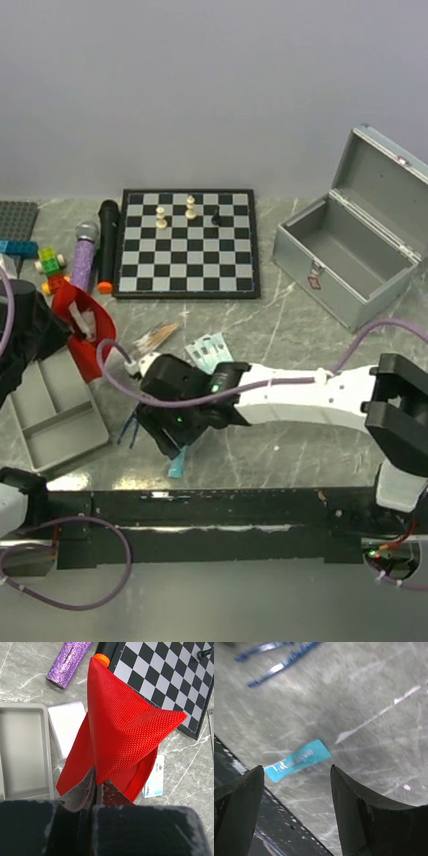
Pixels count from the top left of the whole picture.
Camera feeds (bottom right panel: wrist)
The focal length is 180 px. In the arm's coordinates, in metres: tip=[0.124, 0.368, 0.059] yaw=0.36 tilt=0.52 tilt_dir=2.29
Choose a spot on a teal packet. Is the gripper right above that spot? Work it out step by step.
Teal packet: at (297, 760)
Going straight down, the gripper lands at: (306, 751)
Gap right in the image ≈ -0.010 m
Gap up in the image ≈ -0.013 m
Image right, in the arm's axes = (cos(yaw), sin(yaw)) = (cos(0.36), sin(0.36)) = (0.936, 0.352)
Image up, in the arm's axes = (-sin(yaw), cos(yaw)) = (-0.352, 0.936)
Move = gap right * image right + gap up * image up = -0.010 * (0.936, 0.352) + (-0.013) * (-0.352, 0.936) = (-0.005, -0.016) m
Target = tip + move = (0.124, 0.368) + (-0.005, -0.016) = (0.119, 0.352) m
Distance to move = sqrt((-0.005)^2 + (-0.016)^2) = 0.017 m
Lined up (within 0.02 m)? 0.017 < 0.02, so yes
